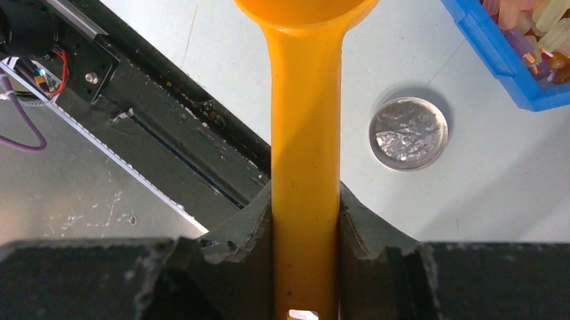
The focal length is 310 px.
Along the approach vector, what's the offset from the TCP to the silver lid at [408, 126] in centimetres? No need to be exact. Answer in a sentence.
The gripper's remaining advance to be level with the silver lid at [408, 126] is 16 cm.
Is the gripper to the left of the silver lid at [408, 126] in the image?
Yes
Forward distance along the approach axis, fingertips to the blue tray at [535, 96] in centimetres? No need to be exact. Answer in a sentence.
The approach depth from the fingertips to the blue tray at [535, 96] is about 13 cm.
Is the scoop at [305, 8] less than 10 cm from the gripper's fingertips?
Yes
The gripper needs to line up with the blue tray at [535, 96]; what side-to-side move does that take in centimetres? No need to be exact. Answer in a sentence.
The arm's lateral step to align the jaws with the blue tray at [535, 96] is 21 cm to the right.
